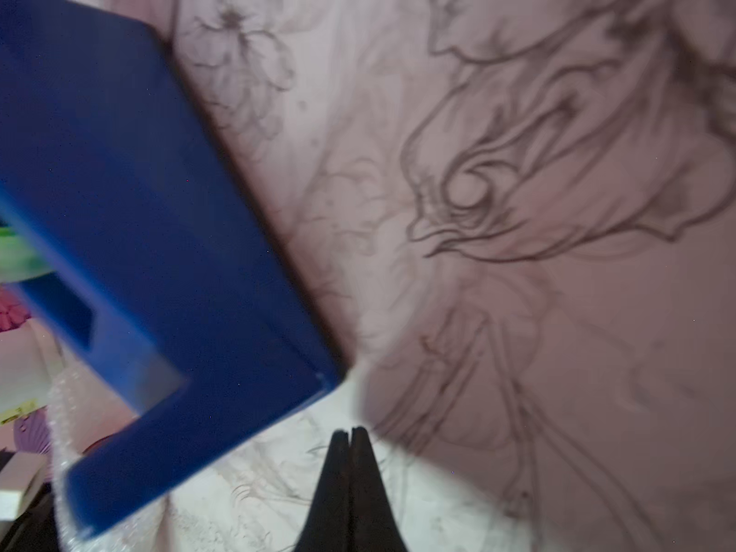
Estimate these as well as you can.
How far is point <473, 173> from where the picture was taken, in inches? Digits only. 2.6
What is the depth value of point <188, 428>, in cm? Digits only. 7.0
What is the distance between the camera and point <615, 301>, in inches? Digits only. 2.3
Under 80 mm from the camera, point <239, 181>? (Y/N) N
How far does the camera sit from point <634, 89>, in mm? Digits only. 50
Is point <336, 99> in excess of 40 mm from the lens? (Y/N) Y
